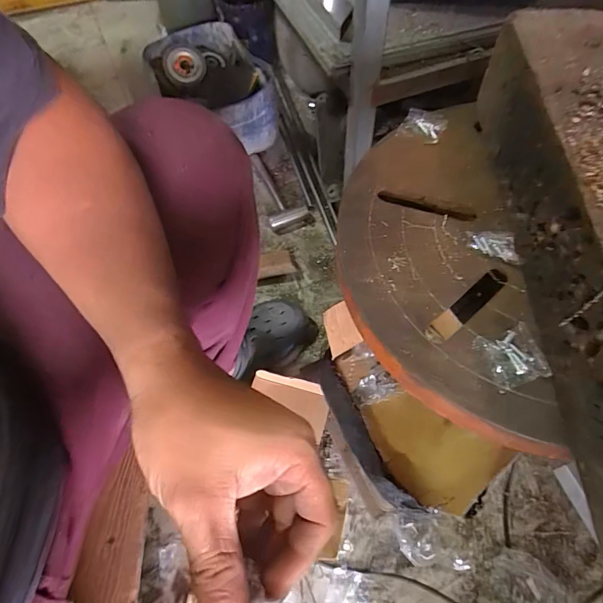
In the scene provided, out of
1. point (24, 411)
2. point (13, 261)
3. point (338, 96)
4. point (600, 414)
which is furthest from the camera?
point (338, 96)

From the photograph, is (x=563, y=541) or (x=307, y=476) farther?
(x=563, y=541)

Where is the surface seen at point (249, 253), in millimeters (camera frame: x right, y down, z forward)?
(-59, -56, 480)

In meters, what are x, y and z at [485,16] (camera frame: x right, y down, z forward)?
(0.309, -0.477, 0.672)

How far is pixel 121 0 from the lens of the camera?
1.53 metres

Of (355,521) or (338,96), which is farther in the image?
(338,96)

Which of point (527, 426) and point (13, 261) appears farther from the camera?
point (13, 261)

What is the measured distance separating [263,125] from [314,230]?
29.0 centimetres

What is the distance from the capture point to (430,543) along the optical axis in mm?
648

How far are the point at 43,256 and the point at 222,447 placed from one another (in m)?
0.20

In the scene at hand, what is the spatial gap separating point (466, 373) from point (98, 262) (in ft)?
0.79

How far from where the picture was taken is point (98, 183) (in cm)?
28.0

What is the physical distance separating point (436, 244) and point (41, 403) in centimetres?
33.1

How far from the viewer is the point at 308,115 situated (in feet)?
3.88

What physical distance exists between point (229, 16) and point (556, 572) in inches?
58.17

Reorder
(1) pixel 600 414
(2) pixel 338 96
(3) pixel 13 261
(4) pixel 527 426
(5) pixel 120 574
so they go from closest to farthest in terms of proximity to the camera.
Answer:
(1) pixel 600 414 → (4) pixel 527 426 → (3) pixel 13 261 → (5) pixel 120 574 → (2) pixel 338 96

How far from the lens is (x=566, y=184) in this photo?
0.23 metres

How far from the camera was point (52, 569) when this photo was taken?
32.5cm

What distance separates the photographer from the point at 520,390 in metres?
0.24

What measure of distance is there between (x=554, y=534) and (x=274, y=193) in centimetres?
90.6

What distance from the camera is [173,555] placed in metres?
0.66

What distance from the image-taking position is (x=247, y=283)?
1.685 ft

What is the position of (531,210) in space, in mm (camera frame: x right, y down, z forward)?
(155, -61, 267)
